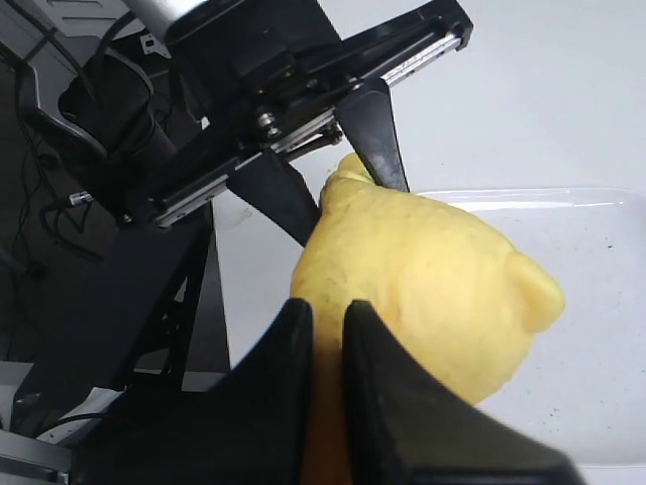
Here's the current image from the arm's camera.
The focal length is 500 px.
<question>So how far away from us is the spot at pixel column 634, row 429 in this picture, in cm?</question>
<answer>36.5</answer>
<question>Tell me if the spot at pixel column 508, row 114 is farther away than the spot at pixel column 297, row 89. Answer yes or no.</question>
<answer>Yes.</answer>
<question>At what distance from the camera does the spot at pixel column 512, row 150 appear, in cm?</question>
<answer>50.9</answer>
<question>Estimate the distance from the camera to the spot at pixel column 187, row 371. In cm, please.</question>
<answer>53.5</answer>
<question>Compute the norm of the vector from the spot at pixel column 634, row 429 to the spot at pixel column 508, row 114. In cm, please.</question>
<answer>31.6</answer>
